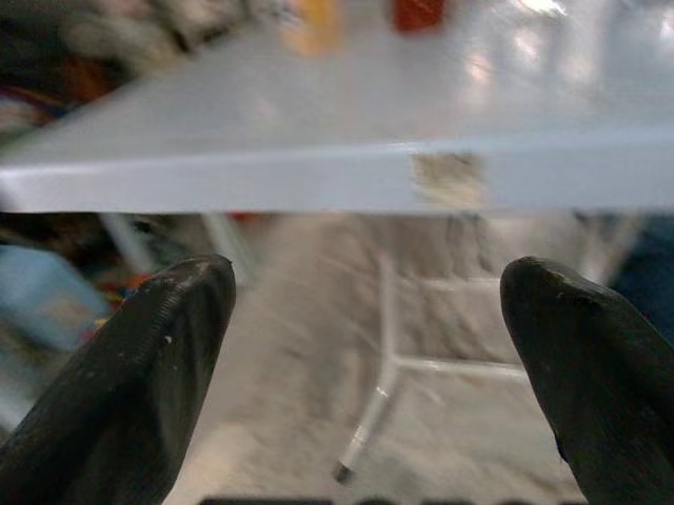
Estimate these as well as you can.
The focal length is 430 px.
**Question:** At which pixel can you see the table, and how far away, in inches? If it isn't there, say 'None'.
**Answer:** 316,174, 8.5 in

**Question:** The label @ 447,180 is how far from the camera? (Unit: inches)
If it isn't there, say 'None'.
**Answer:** From the lens, the label @ 447,180 is about 7.6 in away.

